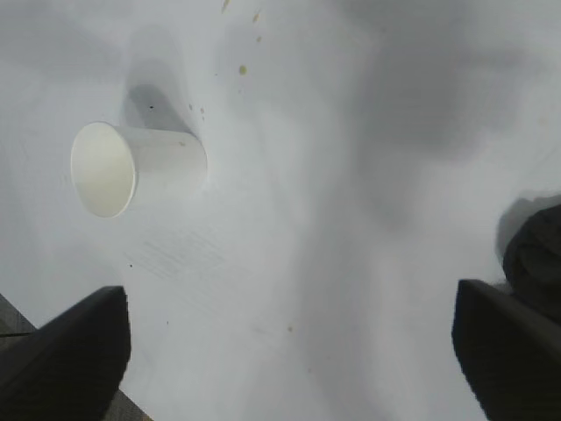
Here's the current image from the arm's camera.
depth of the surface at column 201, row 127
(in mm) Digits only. 362
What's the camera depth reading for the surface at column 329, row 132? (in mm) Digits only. 297
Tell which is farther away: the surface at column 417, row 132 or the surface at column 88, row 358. surface at column 417, row 132
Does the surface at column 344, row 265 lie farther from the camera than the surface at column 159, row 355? No.
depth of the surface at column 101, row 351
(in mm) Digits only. 105
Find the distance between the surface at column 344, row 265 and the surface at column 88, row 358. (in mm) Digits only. 222
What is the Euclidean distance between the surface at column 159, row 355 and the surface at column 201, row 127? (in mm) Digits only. 221
